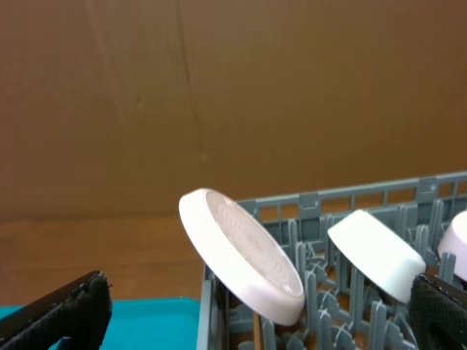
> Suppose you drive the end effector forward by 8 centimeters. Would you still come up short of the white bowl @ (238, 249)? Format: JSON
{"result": true}
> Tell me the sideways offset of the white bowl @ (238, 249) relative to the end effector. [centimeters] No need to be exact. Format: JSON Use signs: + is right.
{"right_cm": -2}
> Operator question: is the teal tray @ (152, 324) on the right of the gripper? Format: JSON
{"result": false}
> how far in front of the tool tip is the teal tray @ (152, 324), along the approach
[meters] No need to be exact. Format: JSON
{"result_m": 0.21}
